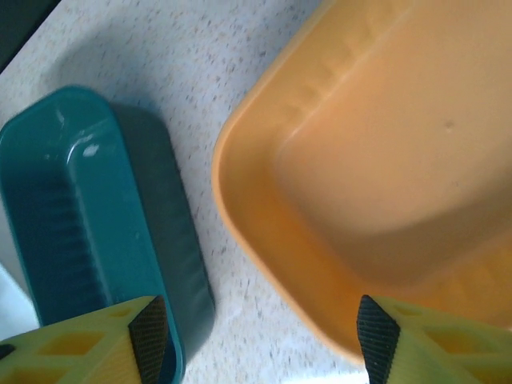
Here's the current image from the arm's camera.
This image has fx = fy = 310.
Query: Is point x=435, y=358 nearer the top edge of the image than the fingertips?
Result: no
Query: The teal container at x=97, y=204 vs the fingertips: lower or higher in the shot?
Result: higher
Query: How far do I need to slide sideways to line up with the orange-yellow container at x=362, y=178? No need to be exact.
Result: 7 cm right
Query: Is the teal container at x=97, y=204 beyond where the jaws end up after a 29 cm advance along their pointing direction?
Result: no
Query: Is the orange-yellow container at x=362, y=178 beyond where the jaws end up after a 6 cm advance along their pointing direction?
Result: yes
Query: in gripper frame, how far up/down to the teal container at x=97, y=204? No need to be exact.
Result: 8 cm down
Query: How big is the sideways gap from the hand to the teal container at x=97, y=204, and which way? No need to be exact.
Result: 17 cm left
